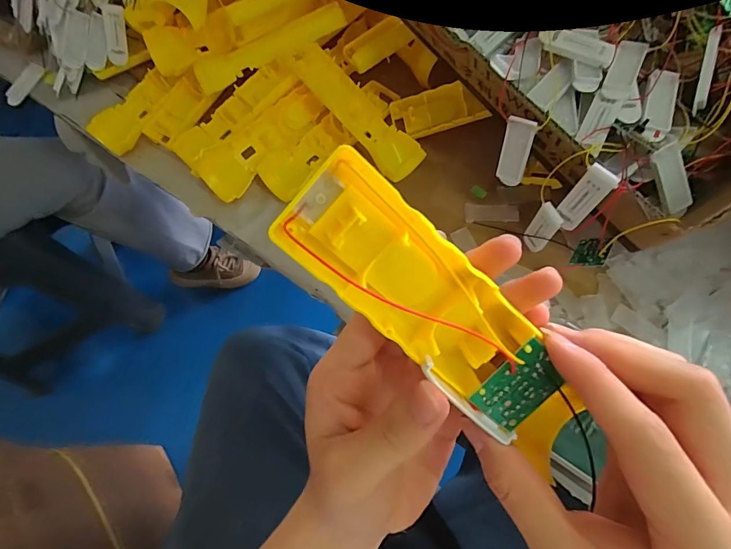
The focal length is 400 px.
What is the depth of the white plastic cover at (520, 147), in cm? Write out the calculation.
Endpoints: (525, 118), (505, 185)
Real size ~ 5.3 cm
Size in the image = sqrt((525 - 505)**2 + (185 - 118)**2) = 70 px
Distance from the camera = focal length * real size / size in the image = 400 * 5.3 / 70 = 30.3 cm
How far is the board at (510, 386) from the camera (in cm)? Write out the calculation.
Endpoints: (476, 409), (545, 347)
Real size ~ 3.6 cm
Size in the image = sqrt((545 - 476)**2 + (409 - 347)**2) = 93 px
Distance from the camera = focal length * real size / size in the image = 400 * 3.6 / 93 = 15.5 cm
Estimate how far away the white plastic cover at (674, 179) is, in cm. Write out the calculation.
Endpoints: (663, 145), (680, 216)
Real size ~ 5.4 cm
Size in the image = sqrt((680 - 663)**2 + (216 - 145)**2) = 73 px
Distance from the camera = focal length * real size / size in the image = 400 * 5.4 / 73 = 29.6 cm
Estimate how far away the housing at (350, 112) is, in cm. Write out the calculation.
Endpoints: (297, 54), (413, 171)
Real size ~ 16.2 cm
Size in the image = sqrt((413 - 297)**2 + (171 - 54)**2) = 165 px
Distance from the camera = focal length * real size / size in the image = 400 * 16.2 / 165 = 39.3 cm
